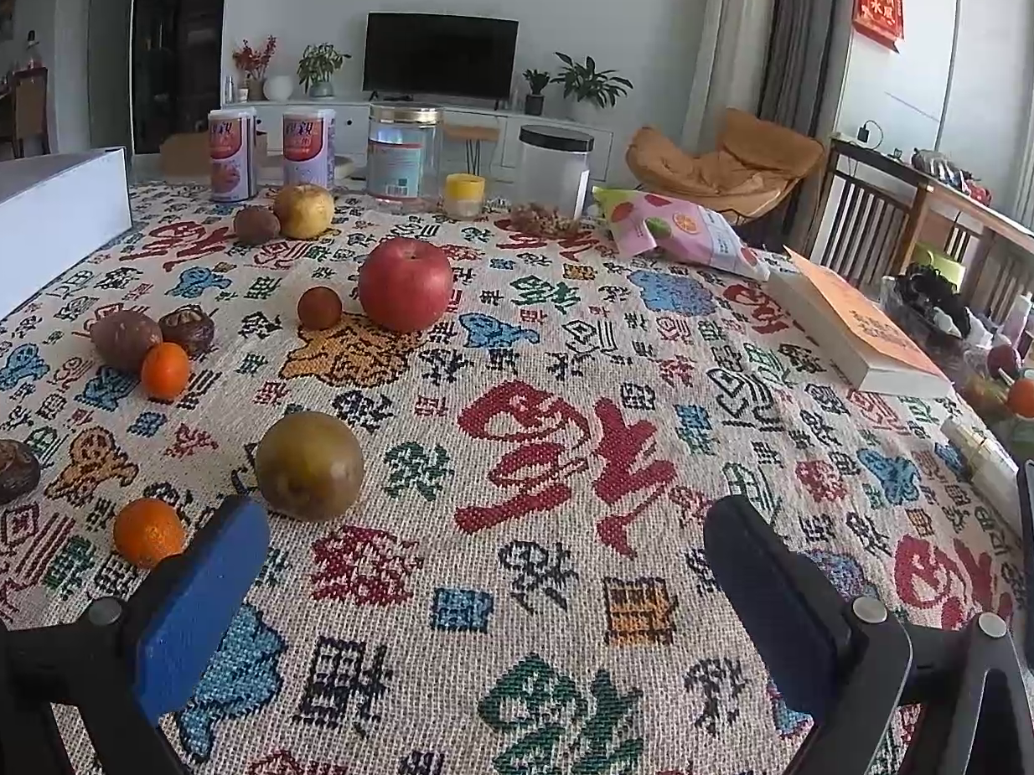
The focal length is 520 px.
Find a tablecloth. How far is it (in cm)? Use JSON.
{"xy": [559, 444], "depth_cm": 27.3}
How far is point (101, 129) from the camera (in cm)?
323.2
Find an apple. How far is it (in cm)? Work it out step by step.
Position in the image: (405, 285)
Endpoints: (359, 281), (453, 290)
Apparent span = √((453 - 359)² + (290 - 281)²) = 94 px
True span ≈ 6.3 cm
Depth = focal length × true span / apparent span = 520 × 6.3 / 94 = 34.9 cm
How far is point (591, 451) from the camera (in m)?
0.27
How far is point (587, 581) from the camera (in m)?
0.20
